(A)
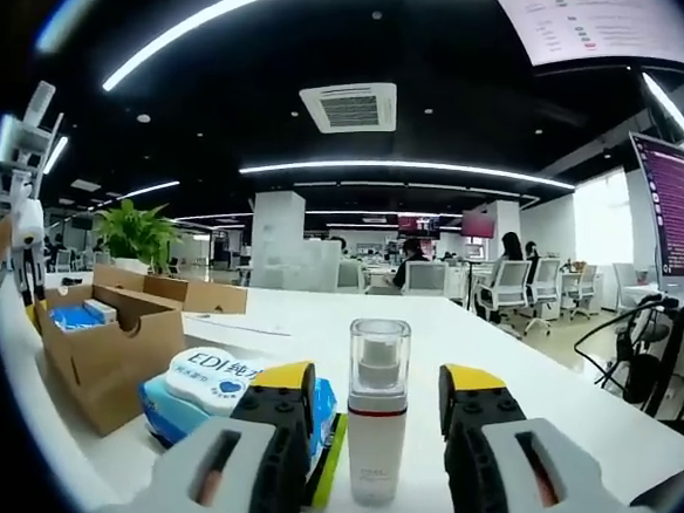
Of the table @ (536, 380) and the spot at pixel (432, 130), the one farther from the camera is the spot at pixel (432, 130).
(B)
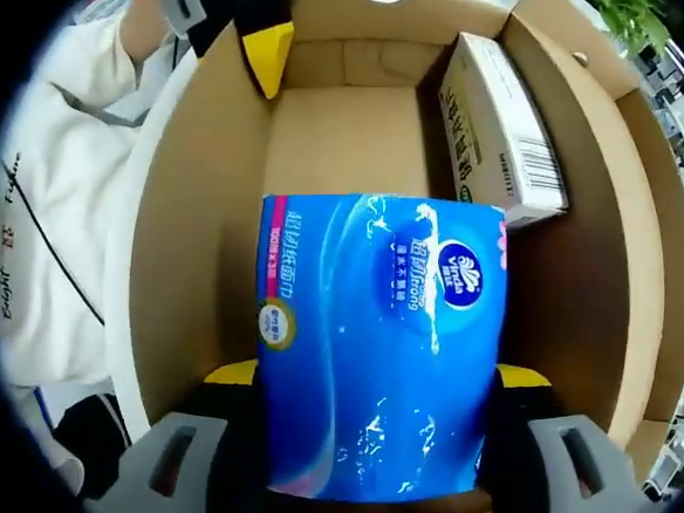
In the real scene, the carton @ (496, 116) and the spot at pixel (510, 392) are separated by 0.1 m, point to point.
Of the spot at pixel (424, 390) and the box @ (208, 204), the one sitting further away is the box @ (208, 204).
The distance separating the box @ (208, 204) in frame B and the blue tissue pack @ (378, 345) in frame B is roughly 0.1 m.
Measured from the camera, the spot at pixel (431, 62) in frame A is 1.5 m away.
